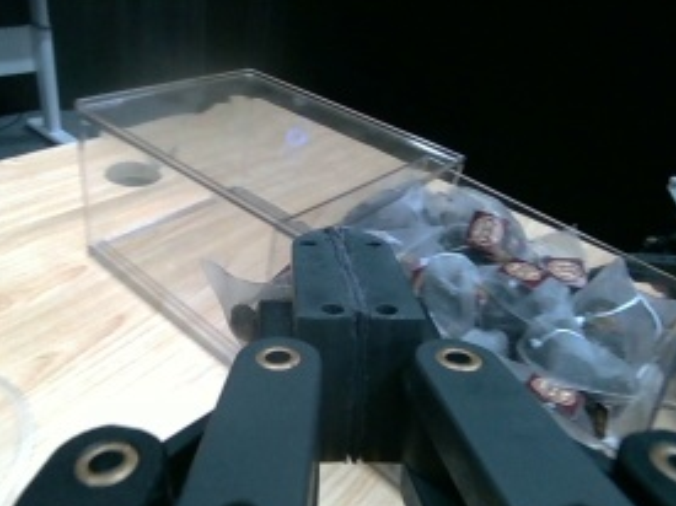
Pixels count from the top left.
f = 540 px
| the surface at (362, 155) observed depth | 37.9 cm |
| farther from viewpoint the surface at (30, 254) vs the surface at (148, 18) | the surface at (148, 18) |
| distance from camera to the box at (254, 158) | 44.8 cm |
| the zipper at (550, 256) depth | not visible |
